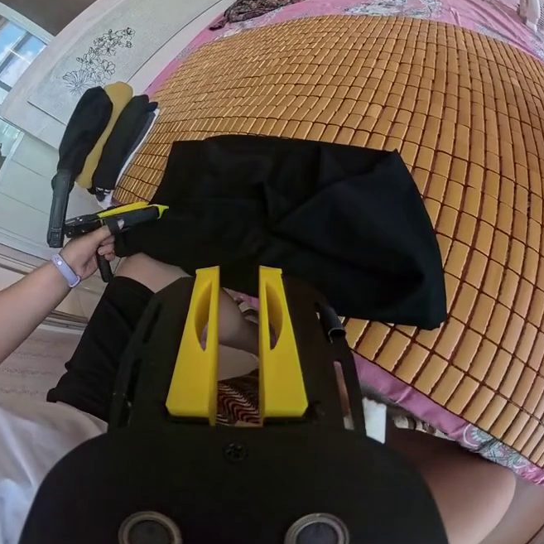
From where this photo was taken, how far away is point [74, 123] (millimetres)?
509 mm.

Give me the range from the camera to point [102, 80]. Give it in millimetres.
720 mm.

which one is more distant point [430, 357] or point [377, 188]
Point [377, 188].

